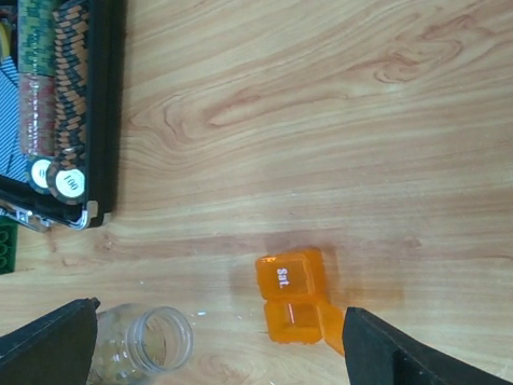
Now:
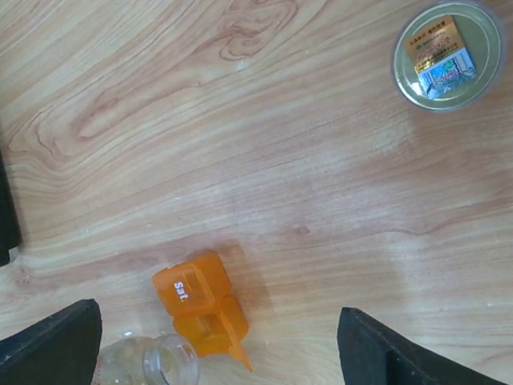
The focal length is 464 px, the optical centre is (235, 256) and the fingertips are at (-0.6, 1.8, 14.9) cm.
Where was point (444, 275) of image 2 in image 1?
out of view
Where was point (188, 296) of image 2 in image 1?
[288, 283]
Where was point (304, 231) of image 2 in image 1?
[415, 244]
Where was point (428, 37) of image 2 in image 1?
out of view
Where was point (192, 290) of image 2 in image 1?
[294, 279]
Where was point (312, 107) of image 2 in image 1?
[452, 135]
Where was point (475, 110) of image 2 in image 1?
out of view
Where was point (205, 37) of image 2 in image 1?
[364, 58]
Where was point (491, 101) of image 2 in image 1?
out of view
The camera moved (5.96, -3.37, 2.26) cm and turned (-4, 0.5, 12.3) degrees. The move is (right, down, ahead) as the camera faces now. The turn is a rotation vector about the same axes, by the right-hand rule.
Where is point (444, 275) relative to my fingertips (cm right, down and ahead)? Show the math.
Same point in image 1: out of view, so can't triangulate
Estimated depth ≈ 21.1 cm
Right of the camera = (x - centre x) · depth / focal length = (444 - 235) · 21.1 / 464 = 9.5 cm
Down from the camera = (y - centre y) · depth / focal length = (275 - 256) · 21.1 / 464 = 0.9 cm
Offset = (right, down, depth) - fingertips = (9.5, 0.9, 21.1) - (-0.6, 1.8, 14.9) = (10.1, -0.9, 6.2) cm
Between the fingers? no
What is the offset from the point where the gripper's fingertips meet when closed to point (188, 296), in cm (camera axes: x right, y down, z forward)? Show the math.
Same point in image 1: (288, 283)
Lens distortion: small
With the camera's turn undone = (288, 283) rotated by (4, -0.5, -12.3) degrees = (285, 239)
Disparity in x = 285 - 188 = 97 px
Pixels from centre = 285 - 235 = 50 px
Depth = (focal length · move right - pixels from centre · move ahead) / disparity = (464 · 5.96 - 50 · 2.26) / 97 = (2765.44 - 113) / 97 = 2652.44 / 97 = 27.3 cm
Right of the camera = (x - centre x) · depth / focal length = (188 - 235) · 27.3 / 464 = -2.8 cm
Down from the camera = (y - centre y) · depth / focal length = (296 - 256) · 27.3 / 464 = 2.4 cm
Offset = (right, down, depth) - fingertips = (-2.8, 2.4, 27.3) - (-0.6, 1.8, 14.9) = (-2.2, 0.6, 12.4) cm
Between the fingers? no
